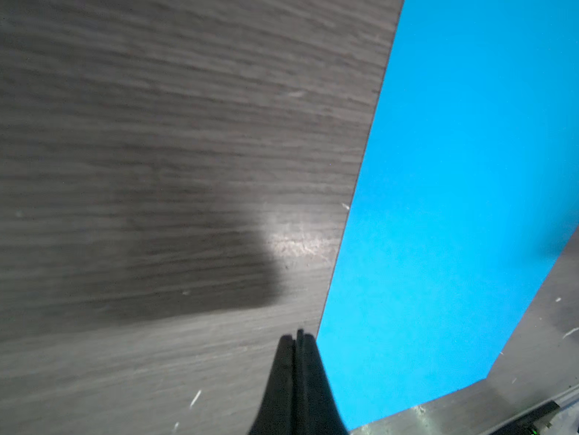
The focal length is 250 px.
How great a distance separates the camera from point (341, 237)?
0.105 m

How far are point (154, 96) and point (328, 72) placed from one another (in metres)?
0.050

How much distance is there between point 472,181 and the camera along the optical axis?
0.383ft

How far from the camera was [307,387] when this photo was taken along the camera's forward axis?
0.069 metres

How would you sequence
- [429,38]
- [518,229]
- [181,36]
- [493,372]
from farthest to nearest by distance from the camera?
[493,372], [518,229], [429,38], [181,36]

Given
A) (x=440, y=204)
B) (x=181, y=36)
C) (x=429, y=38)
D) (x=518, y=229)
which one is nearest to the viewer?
(x=181, y=36)

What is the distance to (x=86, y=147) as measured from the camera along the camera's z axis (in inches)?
2.49

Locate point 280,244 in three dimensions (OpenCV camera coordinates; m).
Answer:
(-0.003, 0.010, 0.096)

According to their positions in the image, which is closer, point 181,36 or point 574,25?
point 181,36

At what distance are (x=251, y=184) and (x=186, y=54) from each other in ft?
0.123

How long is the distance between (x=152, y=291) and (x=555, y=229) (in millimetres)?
245

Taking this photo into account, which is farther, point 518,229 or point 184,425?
point 518,229

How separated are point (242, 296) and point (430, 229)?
94 mm

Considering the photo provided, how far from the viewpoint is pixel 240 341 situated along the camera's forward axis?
110 millimetres

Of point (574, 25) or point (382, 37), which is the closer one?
point (382, 37)

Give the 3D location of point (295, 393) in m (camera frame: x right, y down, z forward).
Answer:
(0.002, 0.048, 0.073)

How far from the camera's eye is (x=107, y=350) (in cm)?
8.9

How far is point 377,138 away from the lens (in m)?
0.091

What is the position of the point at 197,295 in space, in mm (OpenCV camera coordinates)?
(-34, 27, 93)

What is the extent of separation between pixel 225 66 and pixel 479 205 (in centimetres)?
13.4

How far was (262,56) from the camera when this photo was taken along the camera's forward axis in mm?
68

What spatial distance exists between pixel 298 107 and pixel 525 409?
1.775ft

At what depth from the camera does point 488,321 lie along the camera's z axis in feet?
0.629
